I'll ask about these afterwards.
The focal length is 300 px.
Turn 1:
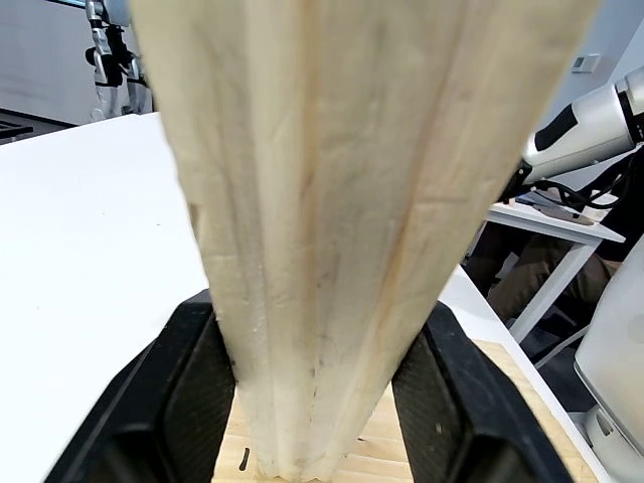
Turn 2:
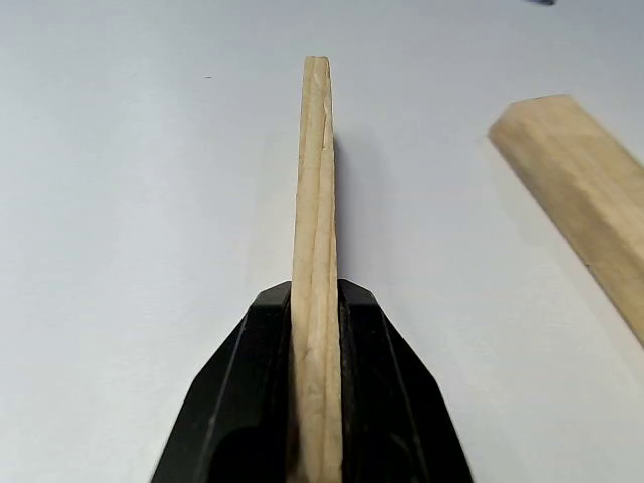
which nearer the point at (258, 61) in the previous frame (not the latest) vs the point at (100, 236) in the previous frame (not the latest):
The point at (258, 61) in the previous frame (not the latest).
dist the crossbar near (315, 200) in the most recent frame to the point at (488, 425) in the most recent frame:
8 cm.
